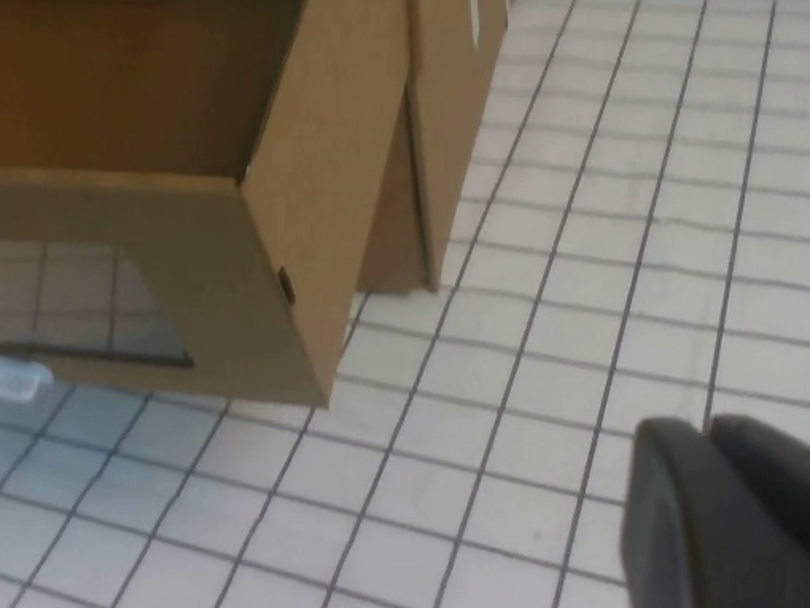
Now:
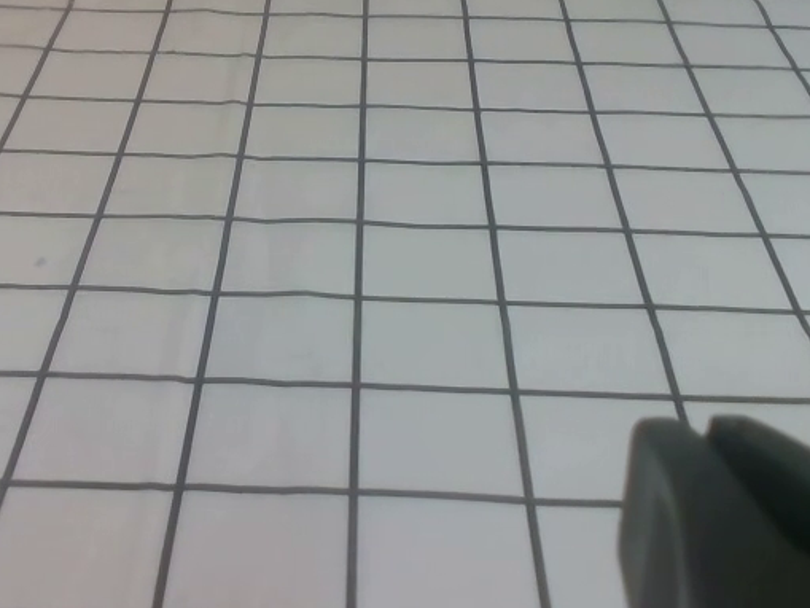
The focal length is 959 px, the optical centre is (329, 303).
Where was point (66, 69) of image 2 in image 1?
[551, 325]
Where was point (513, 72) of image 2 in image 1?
out of view
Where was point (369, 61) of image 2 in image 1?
out of view
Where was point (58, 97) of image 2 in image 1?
[545, 357]
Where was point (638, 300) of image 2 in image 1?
out of view
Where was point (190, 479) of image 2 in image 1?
out of view
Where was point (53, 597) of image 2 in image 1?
out of view
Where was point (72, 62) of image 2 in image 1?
[557, 318]
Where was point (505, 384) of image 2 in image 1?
out of view
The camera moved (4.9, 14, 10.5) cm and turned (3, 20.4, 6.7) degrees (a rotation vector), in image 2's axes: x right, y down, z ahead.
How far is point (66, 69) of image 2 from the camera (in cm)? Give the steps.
Same point in image 1: (551, 325)
Lens distortion: small
Corrected for the turn = (551, 325) rotated by (-3, -20.4, -6.7) degrees = (210, 369)
Disparity in y = 369 - 69 = 300 px
Pixels from centre = 369 - 303 = 66 px
Depth = (focal length * move down - pixels from centre * move ahead) / disparity = (959 * 14 - 66 * 10.5) / 300 = (13426 - 693) / 300 = 12733 / 300 = 42.4 cm
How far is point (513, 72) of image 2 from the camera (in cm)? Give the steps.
Same point in image 1: out of view, so can't triangulate
Estimated depth ≈ 42.3 cm
